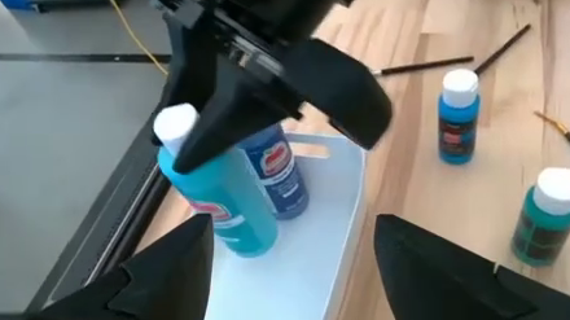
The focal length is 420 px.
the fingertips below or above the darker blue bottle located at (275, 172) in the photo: below
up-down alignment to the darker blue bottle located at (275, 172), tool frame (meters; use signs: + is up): -0.08
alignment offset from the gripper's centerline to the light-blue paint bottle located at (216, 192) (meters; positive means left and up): [0.04, -0.06]
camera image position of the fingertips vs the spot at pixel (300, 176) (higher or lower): lower
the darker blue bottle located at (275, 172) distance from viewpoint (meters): 0.38
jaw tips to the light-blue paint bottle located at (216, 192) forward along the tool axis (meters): 0.16
